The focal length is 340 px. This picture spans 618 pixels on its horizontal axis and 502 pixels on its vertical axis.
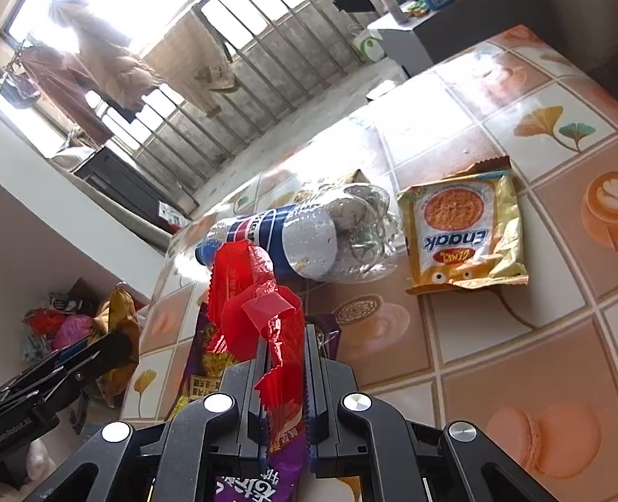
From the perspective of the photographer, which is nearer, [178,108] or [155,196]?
[155,196]

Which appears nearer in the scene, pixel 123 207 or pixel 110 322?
pixel 110 322

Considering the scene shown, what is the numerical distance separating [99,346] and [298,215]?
0.519 feet

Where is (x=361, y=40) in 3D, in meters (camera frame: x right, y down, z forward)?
(0.355, -1.358, 1.850)

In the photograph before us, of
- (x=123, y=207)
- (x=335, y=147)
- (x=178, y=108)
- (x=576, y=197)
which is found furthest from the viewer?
(x=178, y=108)

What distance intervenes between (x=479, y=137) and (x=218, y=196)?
2.001m

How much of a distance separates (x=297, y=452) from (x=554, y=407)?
14.9 centimetres

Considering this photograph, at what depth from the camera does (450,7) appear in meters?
0.697

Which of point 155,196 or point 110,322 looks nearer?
point 110,322

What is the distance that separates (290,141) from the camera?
1894mm

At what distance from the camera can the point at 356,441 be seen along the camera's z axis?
0.069 m

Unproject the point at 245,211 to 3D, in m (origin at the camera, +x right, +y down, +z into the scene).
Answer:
(-0.091, -0.057, 0.471)

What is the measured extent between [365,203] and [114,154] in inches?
76.18

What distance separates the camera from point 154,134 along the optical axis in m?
2.233

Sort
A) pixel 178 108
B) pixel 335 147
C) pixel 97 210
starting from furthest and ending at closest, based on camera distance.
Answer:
1. pixel 178 108
2. pixel 97 210
3. pixel 335 147

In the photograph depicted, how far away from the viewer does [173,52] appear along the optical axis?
177.2 cm

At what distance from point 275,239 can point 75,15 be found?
1.955 meters

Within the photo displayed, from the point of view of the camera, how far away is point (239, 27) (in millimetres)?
1806

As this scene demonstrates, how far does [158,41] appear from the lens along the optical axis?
172.0 centimetres

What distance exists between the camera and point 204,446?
2.41 inches

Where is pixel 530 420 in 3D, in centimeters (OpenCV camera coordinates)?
(10.7, 8.0, 12.0)

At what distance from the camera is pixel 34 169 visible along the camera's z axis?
1.057 m

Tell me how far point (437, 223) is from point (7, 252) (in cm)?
162.2
